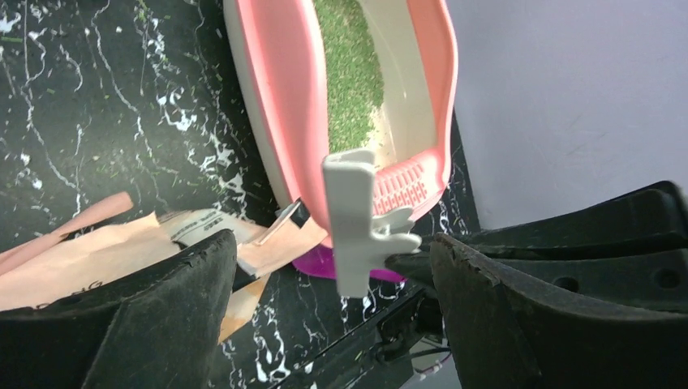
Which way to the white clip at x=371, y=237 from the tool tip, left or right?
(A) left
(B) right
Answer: (B)
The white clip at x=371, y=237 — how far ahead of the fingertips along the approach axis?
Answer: 0.012 m
